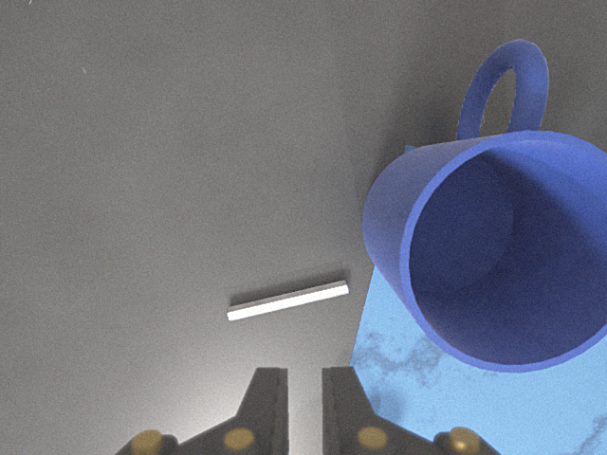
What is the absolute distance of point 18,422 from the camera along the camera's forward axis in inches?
8.97

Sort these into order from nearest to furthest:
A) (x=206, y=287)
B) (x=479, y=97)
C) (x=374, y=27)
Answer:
(x=479, y=97) < (x=374, y=27) < (x=206, y=287)

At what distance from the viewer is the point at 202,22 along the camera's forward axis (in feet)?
0.634

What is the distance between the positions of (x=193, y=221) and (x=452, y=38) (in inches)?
6.43

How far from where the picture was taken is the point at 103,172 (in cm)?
20.5

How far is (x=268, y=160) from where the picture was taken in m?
0.204

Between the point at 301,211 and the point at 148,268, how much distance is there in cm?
9.0

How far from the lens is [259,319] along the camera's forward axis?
0.218 m

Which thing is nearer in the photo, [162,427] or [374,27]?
[374,27]

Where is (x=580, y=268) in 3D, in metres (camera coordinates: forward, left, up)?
(0.154, -0.110, -0.016)

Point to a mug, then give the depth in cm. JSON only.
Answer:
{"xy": [498, 230], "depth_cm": 20.6}

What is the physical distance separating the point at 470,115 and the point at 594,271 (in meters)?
0.081

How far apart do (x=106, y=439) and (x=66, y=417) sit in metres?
0.026

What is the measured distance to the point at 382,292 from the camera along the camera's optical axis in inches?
8.49

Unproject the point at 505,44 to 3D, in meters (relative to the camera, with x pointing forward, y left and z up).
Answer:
(0.148, -0.077, 0.070)

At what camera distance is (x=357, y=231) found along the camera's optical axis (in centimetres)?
21.1

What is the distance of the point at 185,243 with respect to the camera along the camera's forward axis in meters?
0.211

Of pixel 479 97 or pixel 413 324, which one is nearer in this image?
pixel 479 97
